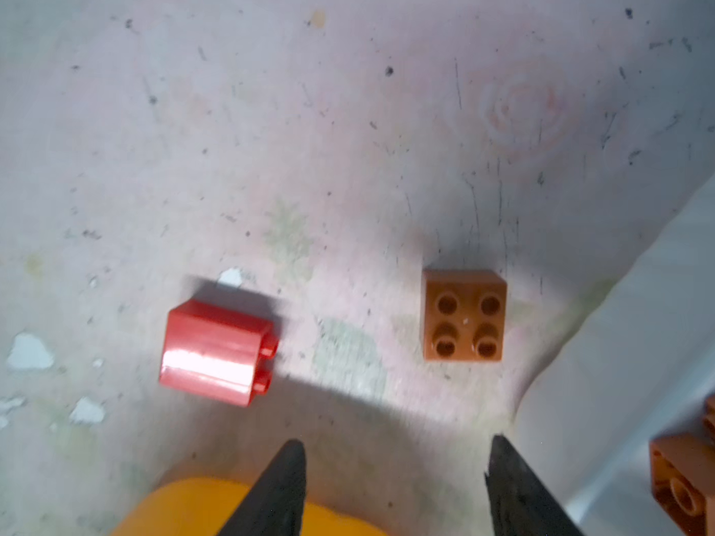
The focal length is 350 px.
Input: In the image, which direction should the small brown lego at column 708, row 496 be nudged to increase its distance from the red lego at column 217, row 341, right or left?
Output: Right.
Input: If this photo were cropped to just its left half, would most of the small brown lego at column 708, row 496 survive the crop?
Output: No.
